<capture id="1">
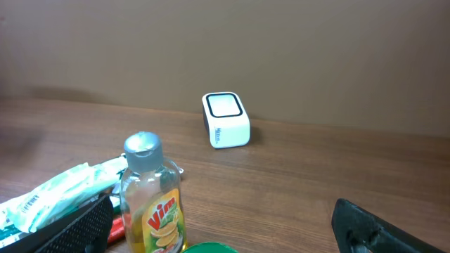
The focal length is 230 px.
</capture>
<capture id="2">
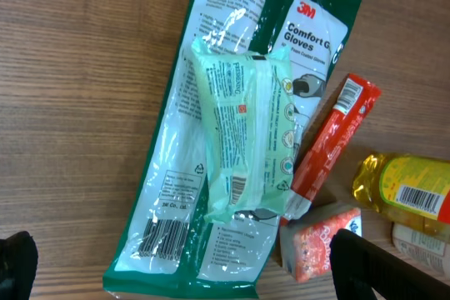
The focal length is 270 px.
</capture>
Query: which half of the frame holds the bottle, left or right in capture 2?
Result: Right
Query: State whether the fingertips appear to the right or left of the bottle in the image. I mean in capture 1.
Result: Right
